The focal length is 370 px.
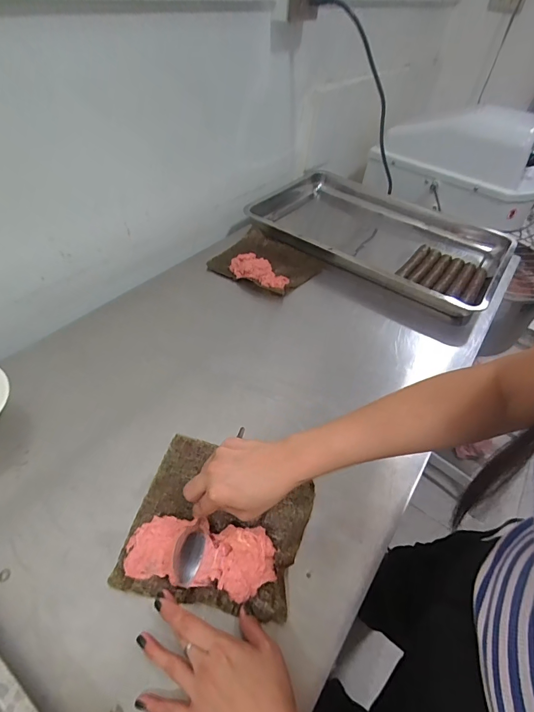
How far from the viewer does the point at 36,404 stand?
1.753 feet

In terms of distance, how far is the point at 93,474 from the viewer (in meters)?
0.481

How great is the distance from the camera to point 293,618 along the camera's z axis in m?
0.388

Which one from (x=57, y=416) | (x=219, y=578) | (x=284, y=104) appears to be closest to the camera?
(x=219, y=578)

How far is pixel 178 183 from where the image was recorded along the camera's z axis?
84.3 centimetres

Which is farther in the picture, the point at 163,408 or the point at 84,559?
the point at 163,408

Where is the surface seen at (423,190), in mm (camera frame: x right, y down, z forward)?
(500, -532, 1195)

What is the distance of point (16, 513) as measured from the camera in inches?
17.21

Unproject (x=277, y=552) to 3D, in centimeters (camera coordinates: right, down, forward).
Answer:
(1.1, 22.2, 42.2)

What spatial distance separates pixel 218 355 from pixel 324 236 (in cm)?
67.9

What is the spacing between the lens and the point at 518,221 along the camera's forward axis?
1120 millimetres

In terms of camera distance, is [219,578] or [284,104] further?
[284,104]

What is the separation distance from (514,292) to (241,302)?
0.903m

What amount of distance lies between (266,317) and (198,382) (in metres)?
0.197

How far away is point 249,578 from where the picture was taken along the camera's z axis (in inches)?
15.45

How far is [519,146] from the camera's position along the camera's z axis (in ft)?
3.445

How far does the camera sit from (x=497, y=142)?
3.440 feet

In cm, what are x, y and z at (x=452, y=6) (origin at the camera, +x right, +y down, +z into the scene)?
(72.2, -136.4, 145.3)

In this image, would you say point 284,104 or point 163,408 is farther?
point 284,104

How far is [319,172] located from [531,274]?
0.722 meters

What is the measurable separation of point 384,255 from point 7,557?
3.529ft

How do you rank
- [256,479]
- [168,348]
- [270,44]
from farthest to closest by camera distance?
1. [270,44]
2. [168,348]
3. [256,479]

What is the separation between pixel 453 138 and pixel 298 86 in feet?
1.522
